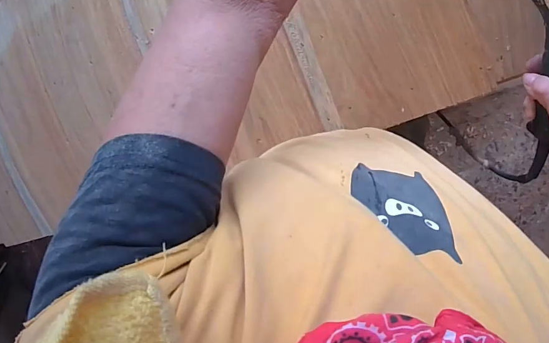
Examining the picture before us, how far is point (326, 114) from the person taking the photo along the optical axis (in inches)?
19.28

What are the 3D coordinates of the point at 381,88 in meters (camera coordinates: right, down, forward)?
(0.133, -0.104, 0.461)

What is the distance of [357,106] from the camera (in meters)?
0.478

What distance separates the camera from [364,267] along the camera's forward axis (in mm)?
192

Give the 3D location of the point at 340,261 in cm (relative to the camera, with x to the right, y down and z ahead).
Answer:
(3.2, 4.7, 19.5)

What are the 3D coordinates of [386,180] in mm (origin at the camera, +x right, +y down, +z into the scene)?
(88, 8, 296)

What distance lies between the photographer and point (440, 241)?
0.747 feet

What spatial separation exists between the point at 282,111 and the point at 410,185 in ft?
0.792

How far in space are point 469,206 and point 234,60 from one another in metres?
0.208

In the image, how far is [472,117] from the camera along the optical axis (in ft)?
4.198

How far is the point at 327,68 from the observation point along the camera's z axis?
464mm

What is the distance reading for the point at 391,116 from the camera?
477 mm

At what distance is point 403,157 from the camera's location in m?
0.340

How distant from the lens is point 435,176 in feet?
1.037
